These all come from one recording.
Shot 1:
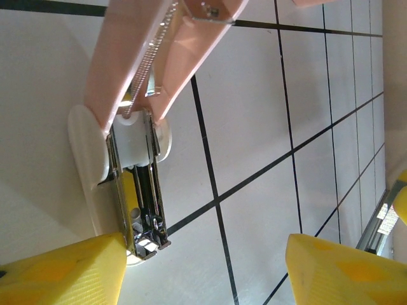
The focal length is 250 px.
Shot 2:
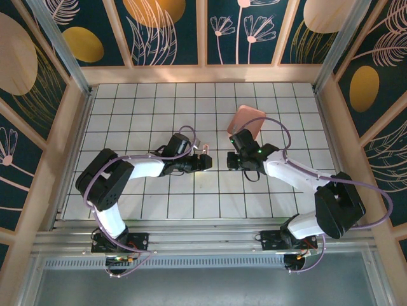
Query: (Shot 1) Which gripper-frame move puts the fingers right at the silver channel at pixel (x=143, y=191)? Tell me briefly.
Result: 2 cm left, 2 cm up and 1 cm forward, gripper frame.
